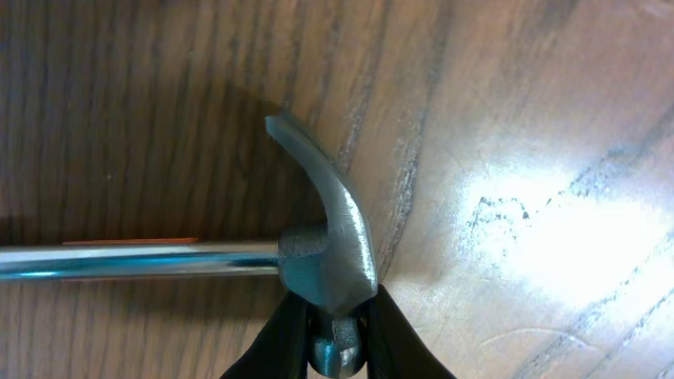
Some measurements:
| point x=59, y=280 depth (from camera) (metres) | 0.095 |
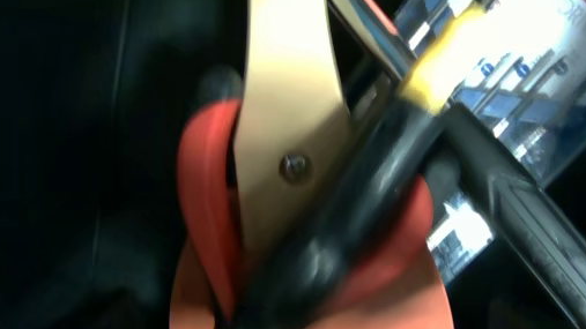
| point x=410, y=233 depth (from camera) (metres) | 0.093 |
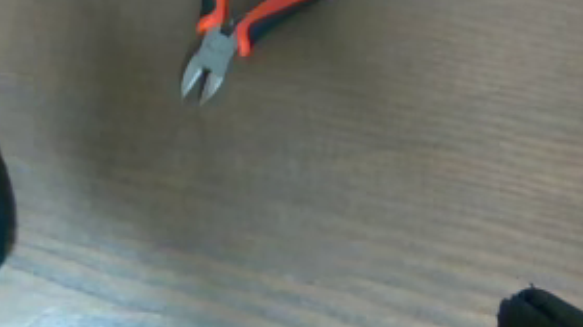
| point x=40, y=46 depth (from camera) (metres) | 0.264 |
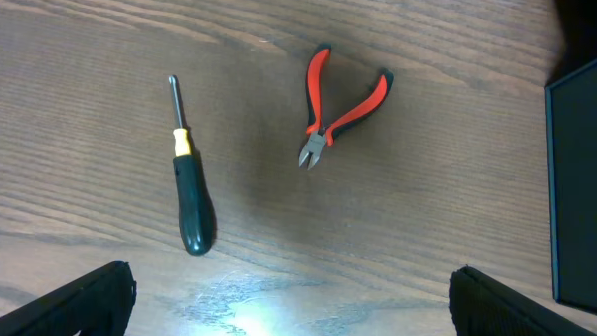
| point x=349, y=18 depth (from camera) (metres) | 0.296 |
